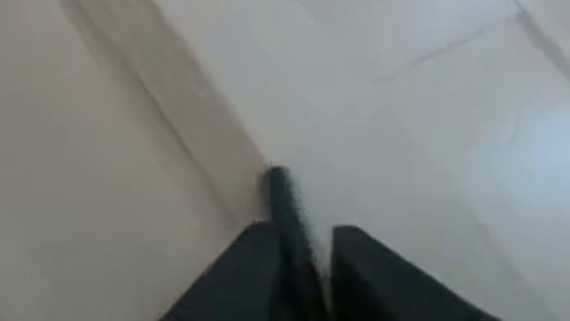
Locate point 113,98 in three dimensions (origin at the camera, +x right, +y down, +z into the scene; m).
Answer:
(-0.027, -0.010, 0.108)

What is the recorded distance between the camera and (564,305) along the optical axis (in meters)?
0.110

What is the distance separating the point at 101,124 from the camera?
105mm

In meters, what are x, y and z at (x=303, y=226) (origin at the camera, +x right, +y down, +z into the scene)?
(0.003, 0.010, 0.106)

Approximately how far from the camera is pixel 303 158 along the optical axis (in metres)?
0.111

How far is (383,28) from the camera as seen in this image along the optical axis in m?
0.126

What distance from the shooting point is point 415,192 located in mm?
113

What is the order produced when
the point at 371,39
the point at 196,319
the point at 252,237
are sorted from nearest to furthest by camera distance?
the point at 196,319 → the point at 252,237 → the point at 371,39

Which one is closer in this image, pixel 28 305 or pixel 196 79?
pixel 28 305

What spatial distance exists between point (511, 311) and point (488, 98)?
1.48 inches

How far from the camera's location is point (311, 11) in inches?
4.88

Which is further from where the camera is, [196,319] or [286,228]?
[286,228]

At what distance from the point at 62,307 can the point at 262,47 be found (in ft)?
0.177

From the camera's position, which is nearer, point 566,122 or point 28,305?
point 28,305

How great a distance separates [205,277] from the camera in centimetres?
8.5

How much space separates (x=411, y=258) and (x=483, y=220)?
0.048 ft

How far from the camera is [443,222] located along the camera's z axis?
0.112 metres

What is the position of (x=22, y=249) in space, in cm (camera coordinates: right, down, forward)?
(-3.7, 1.3, 9.5)

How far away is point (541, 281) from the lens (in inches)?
4.38

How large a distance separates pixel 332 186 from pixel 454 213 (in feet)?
0.066

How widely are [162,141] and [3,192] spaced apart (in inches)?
0.97

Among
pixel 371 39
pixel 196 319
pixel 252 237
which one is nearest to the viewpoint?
pixel 196 319

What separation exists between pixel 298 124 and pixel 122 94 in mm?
29
